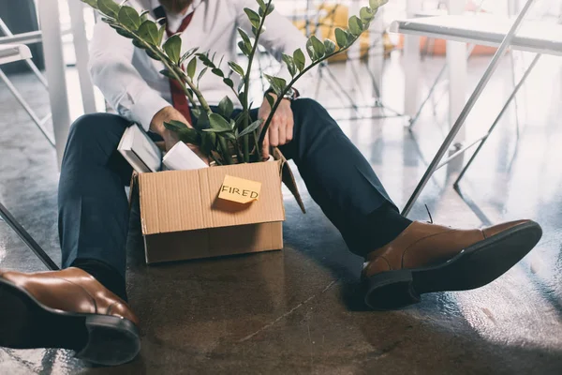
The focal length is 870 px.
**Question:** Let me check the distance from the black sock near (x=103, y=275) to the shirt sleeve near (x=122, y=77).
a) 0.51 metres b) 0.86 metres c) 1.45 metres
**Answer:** a

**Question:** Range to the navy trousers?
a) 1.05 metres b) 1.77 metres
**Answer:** b

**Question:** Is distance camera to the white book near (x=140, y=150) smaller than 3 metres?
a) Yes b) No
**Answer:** a

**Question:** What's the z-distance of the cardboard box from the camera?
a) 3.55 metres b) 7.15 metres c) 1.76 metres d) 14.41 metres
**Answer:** c

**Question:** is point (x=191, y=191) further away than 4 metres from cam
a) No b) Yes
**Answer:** a

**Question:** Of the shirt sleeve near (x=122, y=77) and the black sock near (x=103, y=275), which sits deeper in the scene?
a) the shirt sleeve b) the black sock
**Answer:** a

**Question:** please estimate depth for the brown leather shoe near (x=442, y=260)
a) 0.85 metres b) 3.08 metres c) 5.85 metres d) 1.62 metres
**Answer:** d

